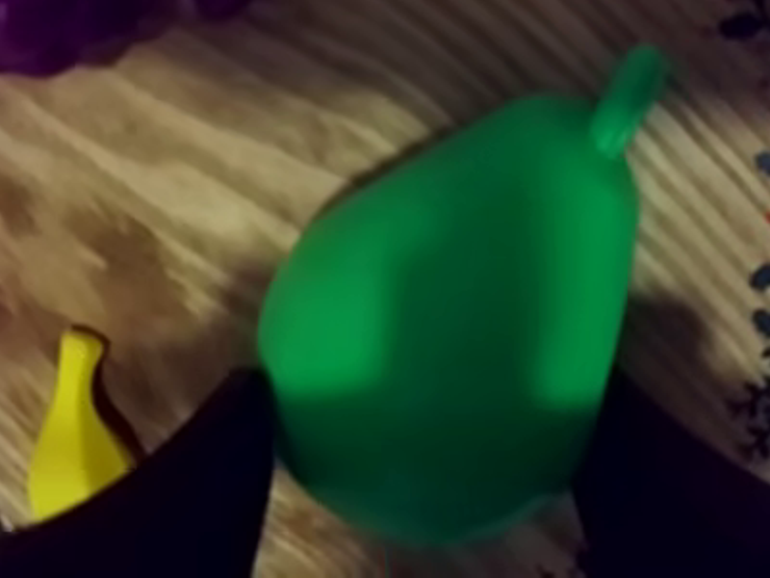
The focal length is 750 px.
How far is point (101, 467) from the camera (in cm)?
18.5
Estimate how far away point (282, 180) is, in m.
0.171
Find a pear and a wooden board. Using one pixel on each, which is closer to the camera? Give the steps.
Pear: at (441, 320), depth ~ 11.0 cm
Wooden board: at (131, 180), depth ~ 18.0 cm
Comparison: 11.0 < 18.0
Answer: pear
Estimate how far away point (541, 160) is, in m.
0.123
